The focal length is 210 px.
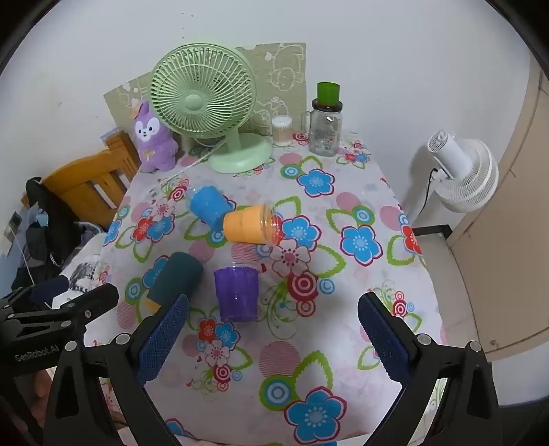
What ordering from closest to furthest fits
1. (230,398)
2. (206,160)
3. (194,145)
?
(230,398)
(206,160)
(194,145)

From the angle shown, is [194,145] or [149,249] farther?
[194,145]

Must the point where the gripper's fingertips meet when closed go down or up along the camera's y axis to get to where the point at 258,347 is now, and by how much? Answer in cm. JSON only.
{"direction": "down", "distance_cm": 12.8}

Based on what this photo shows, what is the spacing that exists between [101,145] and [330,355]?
0.892 meters

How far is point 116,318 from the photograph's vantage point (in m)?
0.307

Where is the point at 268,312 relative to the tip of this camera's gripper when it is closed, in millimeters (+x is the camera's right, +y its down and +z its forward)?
(-8, 81, 178)

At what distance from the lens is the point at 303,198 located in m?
0.432

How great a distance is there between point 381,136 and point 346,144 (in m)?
0.185

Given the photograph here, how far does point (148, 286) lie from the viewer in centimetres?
34.4

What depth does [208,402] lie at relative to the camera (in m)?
0.228

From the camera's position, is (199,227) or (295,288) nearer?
(295,288)

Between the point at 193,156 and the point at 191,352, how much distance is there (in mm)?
520

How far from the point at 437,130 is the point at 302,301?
0.798 m

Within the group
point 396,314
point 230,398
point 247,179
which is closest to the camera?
point 230,398

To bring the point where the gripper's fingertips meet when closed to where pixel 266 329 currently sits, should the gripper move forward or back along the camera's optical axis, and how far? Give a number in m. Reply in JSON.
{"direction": "forward", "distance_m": 0.163}

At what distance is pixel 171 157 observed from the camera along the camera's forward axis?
1.736 ft

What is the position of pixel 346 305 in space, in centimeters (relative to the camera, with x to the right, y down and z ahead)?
(11.4, 10.9, 30.0)

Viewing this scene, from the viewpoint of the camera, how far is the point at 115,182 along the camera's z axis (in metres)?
0.625

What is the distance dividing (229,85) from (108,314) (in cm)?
49.3

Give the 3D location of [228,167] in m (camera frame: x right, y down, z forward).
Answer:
(-0.109, -0.165, 0.498)

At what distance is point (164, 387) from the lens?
0.239 meters

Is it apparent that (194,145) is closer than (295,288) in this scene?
No

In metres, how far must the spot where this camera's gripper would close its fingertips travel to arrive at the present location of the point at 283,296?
0.200

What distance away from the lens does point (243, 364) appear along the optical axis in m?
0.263

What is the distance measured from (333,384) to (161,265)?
36.4 cm

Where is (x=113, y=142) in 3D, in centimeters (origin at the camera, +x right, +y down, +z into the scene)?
(-50.6, -29.2, 48.2)

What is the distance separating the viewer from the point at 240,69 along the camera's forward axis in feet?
0.898
